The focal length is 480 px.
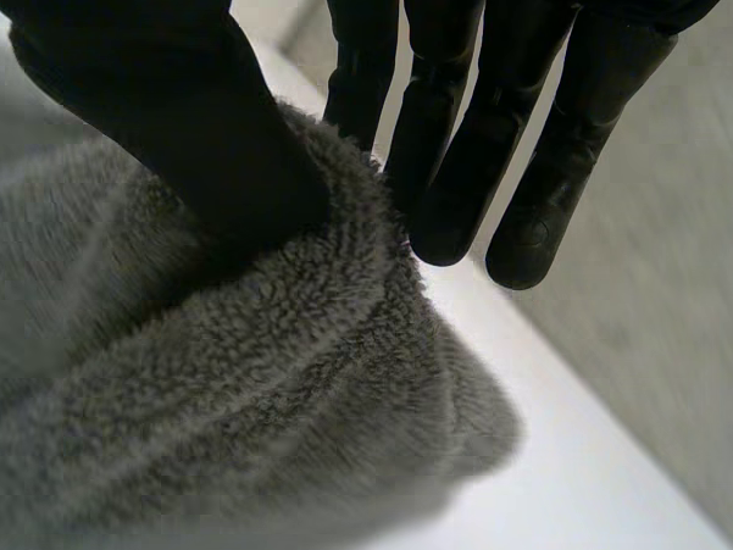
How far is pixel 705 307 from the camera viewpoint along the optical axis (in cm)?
55.2

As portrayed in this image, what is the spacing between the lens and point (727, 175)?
21.29 inches

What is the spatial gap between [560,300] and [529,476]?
11.58 inches

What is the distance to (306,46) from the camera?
90.8 centimetres

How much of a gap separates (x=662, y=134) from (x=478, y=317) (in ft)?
1.041

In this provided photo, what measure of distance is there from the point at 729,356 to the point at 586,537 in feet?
0.977

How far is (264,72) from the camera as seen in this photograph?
0.791 meters

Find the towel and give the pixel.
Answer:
[231, 404]

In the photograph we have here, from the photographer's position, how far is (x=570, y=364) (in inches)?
24.95

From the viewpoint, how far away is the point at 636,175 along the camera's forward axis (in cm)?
59.3

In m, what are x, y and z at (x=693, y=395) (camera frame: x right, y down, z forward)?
(0.386, 0.143, 0.558)

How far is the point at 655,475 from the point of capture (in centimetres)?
55.4

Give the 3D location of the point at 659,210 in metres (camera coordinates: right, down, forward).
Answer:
(0.357, -0.079, 0.579)

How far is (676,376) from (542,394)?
0.591 feet

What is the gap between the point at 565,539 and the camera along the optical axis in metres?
0.382
